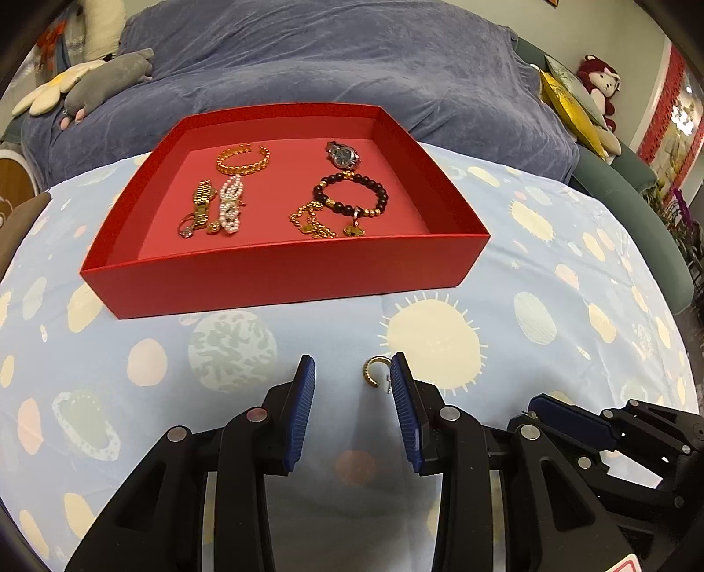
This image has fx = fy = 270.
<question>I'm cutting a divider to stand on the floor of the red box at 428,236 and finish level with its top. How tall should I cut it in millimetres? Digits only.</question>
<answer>48</answer>
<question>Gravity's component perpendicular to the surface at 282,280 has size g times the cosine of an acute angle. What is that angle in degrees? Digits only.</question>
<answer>89</answer>
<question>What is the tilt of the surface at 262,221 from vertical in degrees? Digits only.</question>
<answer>90</answer>
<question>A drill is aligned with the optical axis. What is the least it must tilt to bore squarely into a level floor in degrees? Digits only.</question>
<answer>37</answer>
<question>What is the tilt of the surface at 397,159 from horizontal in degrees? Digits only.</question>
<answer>88</answer>
